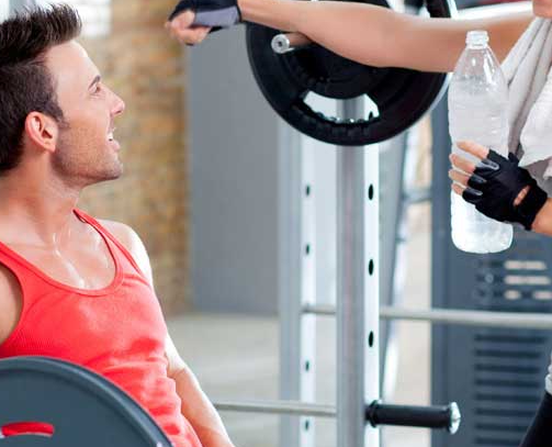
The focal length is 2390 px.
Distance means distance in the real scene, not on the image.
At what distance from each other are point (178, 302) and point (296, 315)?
424cm

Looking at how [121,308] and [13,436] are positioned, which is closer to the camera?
[13,436]

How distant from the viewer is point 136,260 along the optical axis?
10.8ft

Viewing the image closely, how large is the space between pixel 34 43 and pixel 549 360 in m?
2.79

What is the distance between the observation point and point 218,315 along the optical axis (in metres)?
9.44

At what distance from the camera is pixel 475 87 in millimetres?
3310

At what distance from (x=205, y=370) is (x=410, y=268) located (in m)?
2.98

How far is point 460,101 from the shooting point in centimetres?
335

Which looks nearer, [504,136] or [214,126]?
[504,136]

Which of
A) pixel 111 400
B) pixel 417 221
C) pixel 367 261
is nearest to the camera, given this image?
pixel 111 400

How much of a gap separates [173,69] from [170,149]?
0.31 metres

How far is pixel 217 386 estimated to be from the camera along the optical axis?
302 inches

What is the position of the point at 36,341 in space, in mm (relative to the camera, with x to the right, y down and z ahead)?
(-288, 141, 2883)

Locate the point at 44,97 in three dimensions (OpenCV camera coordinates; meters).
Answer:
(-0.29, -0.16, 3.03)

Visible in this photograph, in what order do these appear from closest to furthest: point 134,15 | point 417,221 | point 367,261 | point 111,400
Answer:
point 111,400 < point 367,261 < point 134,15 < point 417,221

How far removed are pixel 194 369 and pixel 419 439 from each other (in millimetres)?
1599

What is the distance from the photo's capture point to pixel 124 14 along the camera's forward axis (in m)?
8.91

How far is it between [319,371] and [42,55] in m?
5.11

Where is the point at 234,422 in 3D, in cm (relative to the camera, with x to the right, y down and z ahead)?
(-12, 58, 704)

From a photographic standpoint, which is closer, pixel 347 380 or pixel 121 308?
pixel 121 308

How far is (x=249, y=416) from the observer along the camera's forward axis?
7186 mm

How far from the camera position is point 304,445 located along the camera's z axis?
216 inches

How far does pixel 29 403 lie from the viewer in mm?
2251
